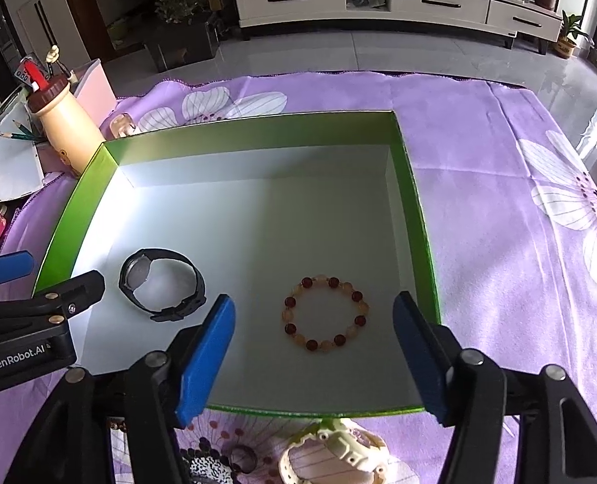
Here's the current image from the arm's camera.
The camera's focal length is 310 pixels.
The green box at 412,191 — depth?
The depth is 6.8 inches.

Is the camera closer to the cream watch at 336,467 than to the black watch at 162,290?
Yes.

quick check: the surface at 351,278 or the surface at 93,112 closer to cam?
The nearer one is the surface at 351,278.

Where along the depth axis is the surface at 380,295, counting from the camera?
The surface at 380,295 sits about 8.4 inches away.

